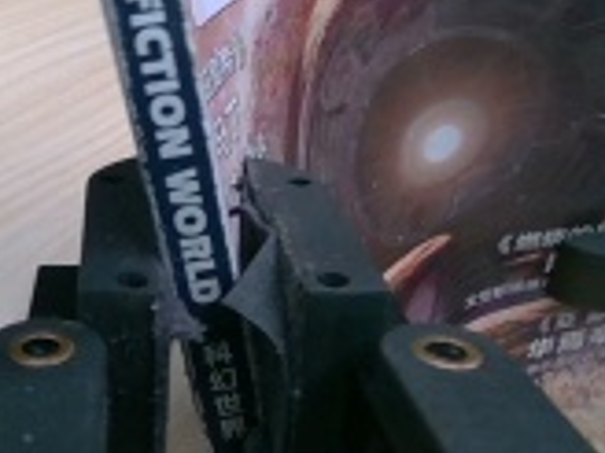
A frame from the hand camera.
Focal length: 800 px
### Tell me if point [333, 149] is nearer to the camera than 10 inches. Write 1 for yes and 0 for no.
1

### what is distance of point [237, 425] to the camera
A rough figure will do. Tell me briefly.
Point [237, 425] sits about 4 inches away.

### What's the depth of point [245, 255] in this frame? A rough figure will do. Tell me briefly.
Point [245, 255] sits about 4 inches away.

